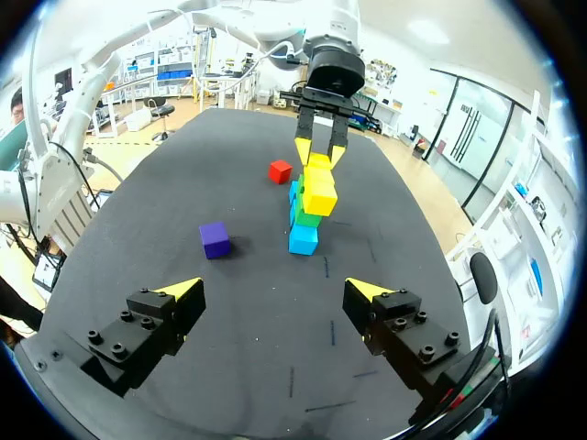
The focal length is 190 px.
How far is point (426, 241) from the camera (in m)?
0.318
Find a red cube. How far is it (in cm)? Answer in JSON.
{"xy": [280, 170], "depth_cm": 34.1}
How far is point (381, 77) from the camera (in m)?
3.089
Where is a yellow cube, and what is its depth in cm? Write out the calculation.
Pixel: (318, 197)
Edge pixels: (317, 215), (322, 180)
Size in the image = sqrt((322 - 317)**2 + (215 - 180)**2) = 35 px
Real size ~ 4.0 cm
Distance = focal length * real size / size in the image = 190 * 4.0 / 35 = 21.7 cm
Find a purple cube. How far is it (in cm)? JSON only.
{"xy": [215, 237], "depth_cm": 21.0}
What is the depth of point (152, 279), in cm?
18.2
